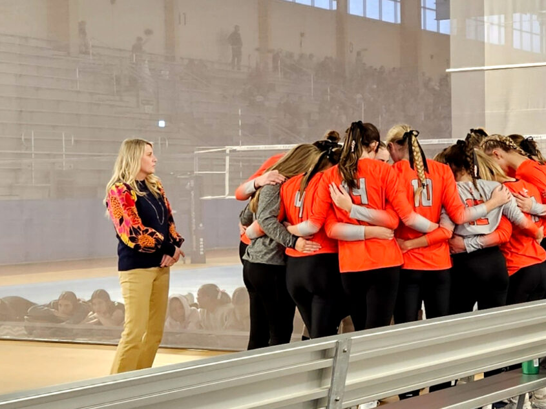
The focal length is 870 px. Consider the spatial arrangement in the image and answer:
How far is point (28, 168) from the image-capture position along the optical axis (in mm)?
8281

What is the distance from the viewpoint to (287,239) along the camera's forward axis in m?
4.23

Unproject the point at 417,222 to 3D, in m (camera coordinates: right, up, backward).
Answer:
(0.68, -0.09, -4.12)

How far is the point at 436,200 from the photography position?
14.0 ft

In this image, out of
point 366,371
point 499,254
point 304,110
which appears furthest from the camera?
point 304,110

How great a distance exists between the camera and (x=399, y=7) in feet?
25.6

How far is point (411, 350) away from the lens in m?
2.88

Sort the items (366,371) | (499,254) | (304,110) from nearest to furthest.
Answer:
(366,371)
(499,254)
(304,110)

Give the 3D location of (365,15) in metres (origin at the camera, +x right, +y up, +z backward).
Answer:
(0.82, 1.68, -7.75)

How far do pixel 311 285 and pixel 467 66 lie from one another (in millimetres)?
4092

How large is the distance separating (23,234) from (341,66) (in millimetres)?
3428

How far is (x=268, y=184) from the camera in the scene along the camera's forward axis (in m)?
4.34

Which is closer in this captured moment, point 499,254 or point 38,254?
point 499,254

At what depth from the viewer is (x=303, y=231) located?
413 centimetres

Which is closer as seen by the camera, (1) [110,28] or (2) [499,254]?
(2) [499,254]

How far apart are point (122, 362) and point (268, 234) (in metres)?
1.38

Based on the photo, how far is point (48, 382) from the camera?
5.93m

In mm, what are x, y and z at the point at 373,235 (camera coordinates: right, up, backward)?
(467, -145, -4056)

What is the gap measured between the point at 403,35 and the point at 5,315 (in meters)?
4.48

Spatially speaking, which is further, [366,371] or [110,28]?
[110,28]

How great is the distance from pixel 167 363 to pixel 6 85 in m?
3.45

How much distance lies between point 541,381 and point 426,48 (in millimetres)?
4480

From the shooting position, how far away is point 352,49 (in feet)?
25.2
